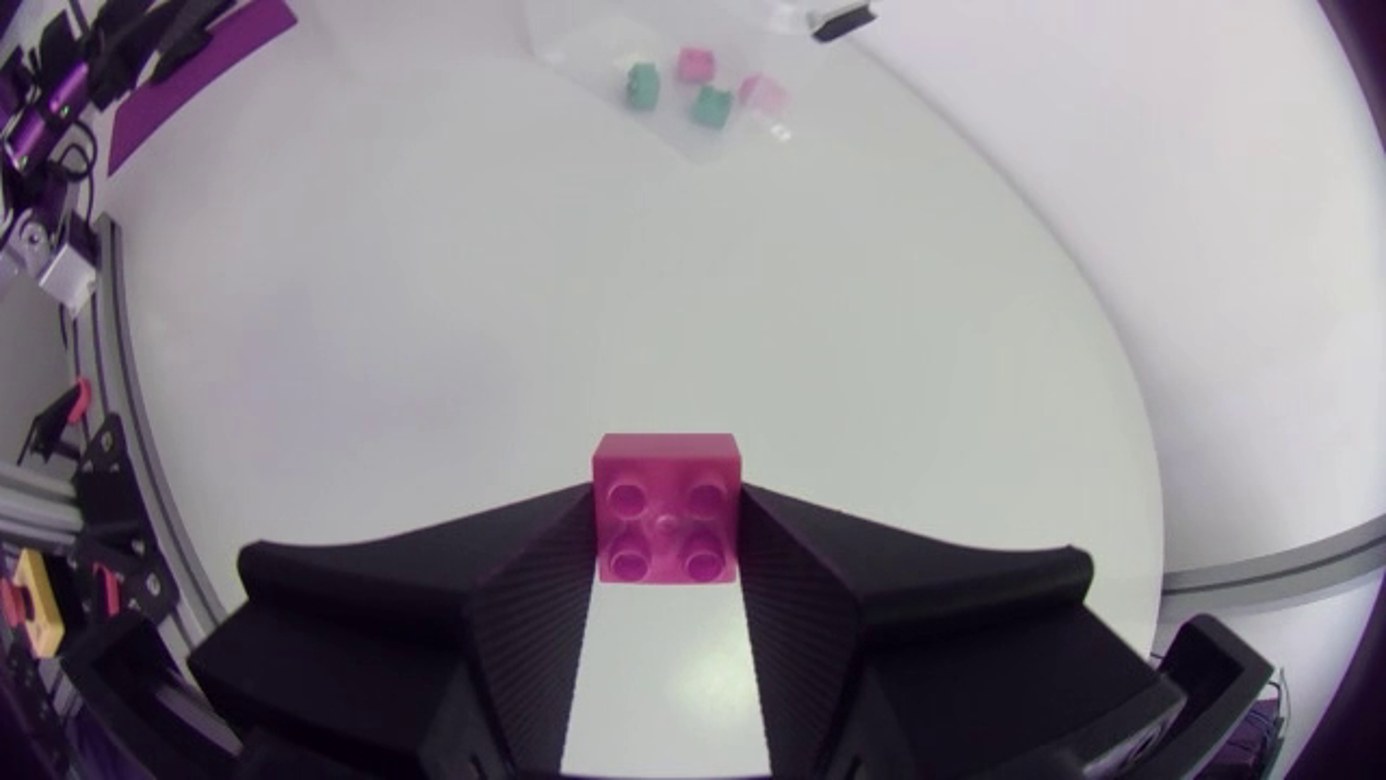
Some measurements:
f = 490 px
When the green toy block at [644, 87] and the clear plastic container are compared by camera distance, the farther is the green toy block.
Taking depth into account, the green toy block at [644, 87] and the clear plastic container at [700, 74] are 7.4 cm apart.
